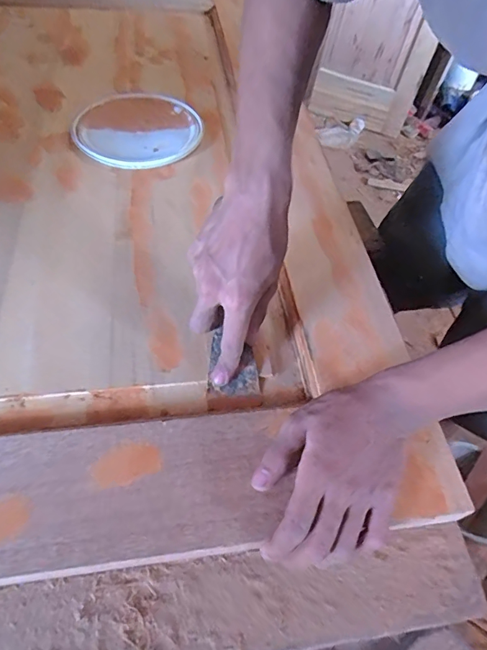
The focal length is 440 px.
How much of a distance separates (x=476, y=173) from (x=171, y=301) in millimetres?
376

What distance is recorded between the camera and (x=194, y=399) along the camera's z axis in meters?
0.39

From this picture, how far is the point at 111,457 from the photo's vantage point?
1.106 ft

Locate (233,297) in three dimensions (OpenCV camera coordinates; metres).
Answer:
(-0.008, -0.022, 0.348)

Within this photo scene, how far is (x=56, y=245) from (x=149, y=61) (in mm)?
465

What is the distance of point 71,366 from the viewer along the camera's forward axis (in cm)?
39.5

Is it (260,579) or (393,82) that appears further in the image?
(393,82)

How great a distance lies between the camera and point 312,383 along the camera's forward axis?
39.8 centimetres

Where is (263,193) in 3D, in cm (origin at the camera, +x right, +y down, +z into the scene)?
(1.5, -10.3, 34.1)

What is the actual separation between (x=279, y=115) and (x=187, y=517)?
0.31 metres

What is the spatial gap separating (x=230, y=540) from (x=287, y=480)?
6.2 cm

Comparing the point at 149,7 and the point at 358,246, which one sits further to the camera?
the point at 149,7

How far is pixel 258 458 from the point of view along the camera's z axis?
0.35m

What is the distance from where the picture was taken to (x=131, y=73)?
732mm

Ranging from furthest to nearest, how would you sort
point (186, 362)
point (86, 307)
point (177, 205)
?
point (177, 205), point (86, 307), point (186, 362)

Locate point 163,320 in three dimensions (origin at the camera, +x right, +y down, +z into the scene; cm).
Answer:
(-7.9, -0.5, 42.8)

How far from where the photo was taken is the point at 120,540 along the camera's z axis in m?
0.31

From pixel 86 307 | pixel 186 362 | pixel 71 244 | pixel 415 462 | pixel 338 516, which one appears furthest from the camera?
pixel 71 244

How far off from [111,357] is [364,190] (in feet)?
6.25

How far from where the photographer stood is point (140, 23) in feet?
2.74

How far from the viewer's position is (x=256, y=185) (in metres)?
0.34

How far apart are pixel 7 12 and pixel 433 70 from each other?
2173 mm
